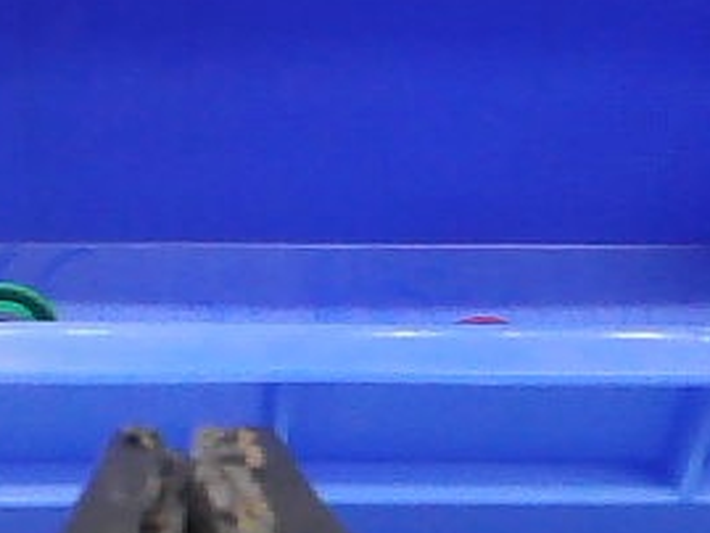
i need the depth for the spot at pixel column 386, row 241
Seen from the camera, the spot at pixel column 386, row 241 lies at a depth of 553 mm.
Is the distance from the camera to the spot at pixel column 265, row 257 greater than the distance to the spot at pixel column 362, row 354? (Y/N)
Y
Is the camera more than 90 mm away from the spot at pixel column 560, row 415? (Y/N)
Y
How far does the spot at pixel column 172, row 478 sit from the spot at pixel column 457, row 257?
The Euclidean distance from the spot at pixel column 457, row 257 to the spot at pixel column 172, row 478 measures 446 mm.
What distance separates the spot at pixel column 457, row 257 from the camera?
Looking through the camera, the spot at pixel column 457, row 257 is about 552 mm away.
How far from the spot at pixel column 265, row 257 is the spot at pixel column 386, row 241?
Measured point to point, the spot at pixel column 386, row 241 and the spot at pixel column 265, row 257 are 53 mm apart.
